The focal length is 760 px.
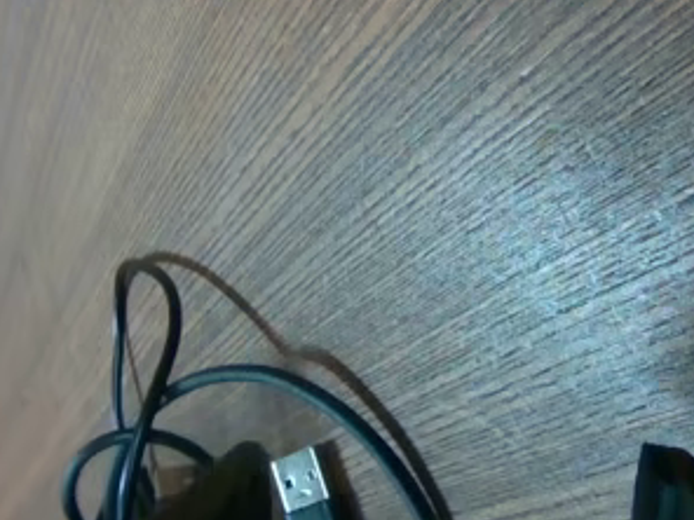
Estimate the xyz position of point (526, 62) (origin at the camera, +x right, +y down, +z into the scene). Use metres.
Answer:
(0.028, -0.031, 0.115)

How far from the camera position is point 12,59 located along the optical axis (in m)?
0.371

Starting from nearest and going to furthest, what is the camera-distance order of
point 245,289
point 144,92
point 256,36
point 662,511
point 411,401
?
point 662,511 → point 411,401 → point 256,36 → point 245,289 → point 144,92

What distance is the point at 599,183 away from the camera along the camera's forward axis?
107 millimetres

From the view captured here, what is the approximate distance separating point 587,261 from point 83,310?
10.33 inches

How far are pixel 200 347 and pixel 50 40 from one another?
16.0 cm

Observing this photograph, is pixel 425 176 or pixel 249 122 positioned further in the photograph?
pixel 249 122

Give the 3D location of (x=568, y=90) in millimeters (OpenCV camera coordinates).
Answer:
(33, -25, 109)

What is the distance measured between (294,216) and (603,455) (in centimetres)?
9.3

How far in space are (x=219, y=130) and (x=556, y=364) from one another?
0.396 feet

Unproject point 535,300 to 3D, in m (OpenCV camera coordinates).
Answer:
(0.031, 0.007, 0.121)

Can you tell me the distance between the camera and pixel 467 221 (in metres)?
0.132

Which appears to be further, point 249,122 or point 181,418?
point 181,418

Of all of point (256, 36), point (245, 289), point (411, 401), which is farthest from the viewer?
point (245, 289)

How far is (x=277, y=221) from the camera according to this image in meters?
0.188

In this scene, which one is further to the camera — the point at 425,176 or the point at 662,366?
the point at 425,176

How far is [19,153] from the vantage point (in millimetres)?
385

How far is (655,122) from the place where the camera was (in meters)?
0.097

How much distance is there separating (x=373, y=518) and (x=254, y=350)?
0.187 ft

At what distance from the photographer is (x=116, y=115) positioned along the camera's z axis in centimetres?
27.0

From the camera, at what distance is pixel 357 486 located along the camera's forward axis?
0.575ft

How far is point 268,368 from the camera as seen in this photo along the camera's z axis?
200mm

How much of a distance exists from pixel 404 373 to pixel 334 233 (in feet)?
0.114
